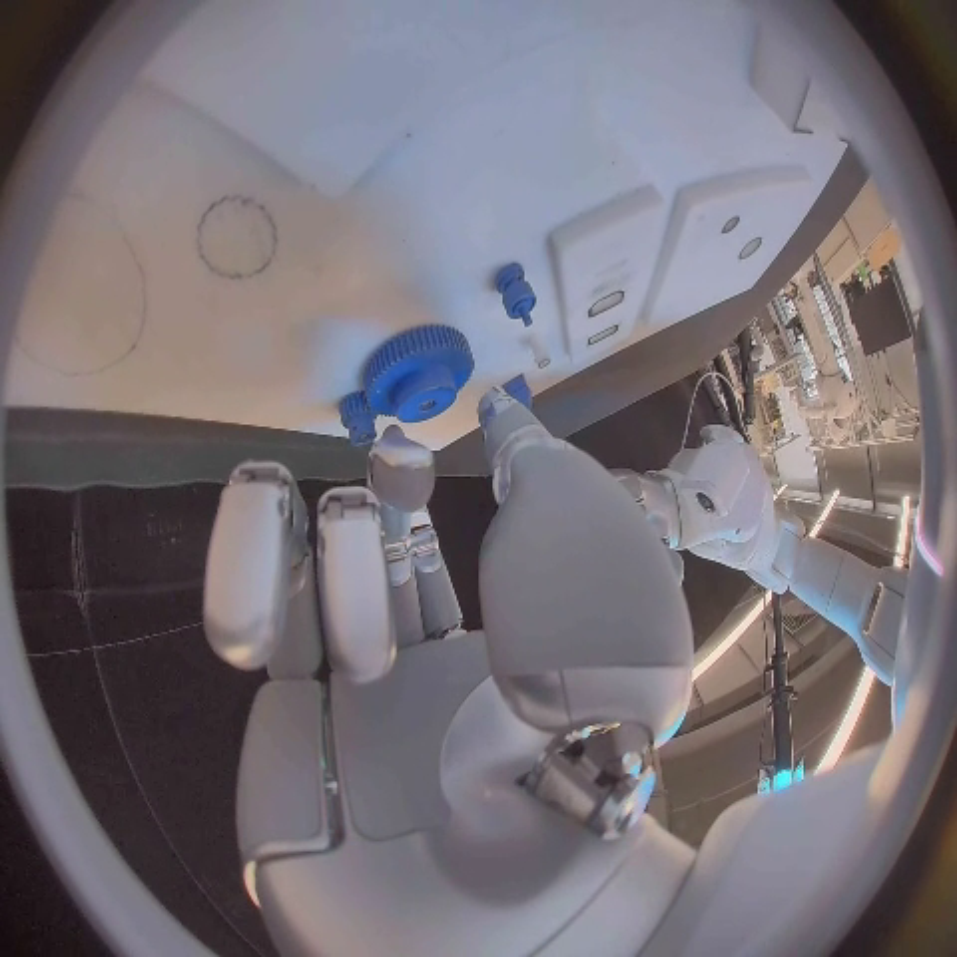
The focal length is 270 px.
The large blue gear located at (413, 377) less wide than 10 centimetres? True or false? true
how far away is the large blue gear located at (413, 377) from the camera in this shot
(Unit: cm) 12.5 centimetres
